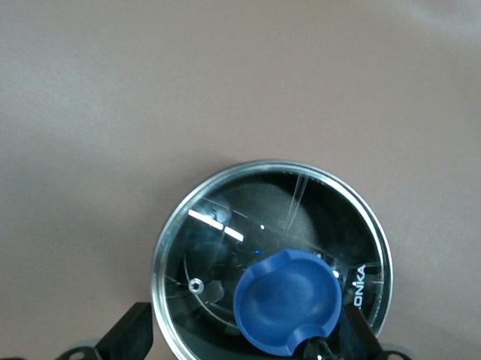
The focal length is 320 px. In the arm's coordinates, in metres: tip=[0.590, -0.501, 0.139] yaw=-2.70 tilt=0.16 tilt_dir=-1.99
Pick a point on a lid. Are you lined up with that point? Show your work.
Lid: pixel (257, 210)
Spot straight below the gripper: (246, 315)
Error right in the image ≈ 0.018 m
Error up in the image ≈ 0.056 m
Image right, in the arm's axes = (cos(yaw), sin(yaw)) = (cos(-2.70), sin(-2.70)) = (-0.904, -0.427)
Image up, in the arm's axes = (-sin(yaw), cos(yaw)) = (0.427, -0.904)
Move = error right × image right + error up × image up = 0.018 × (-0.904, -0.427) + 0.056 × (0.427, -0.904) = (0.008, -0.058) m
Target = tip + move = (0.590, -0.501) + (0.008, -0.058) = (0.598, -0.559) m
Distance to move = √(0.008² + (-0.058)²) = 0.059 m
Lined up (within 0.02 m)? 0.059 ≥ 0.02, so no
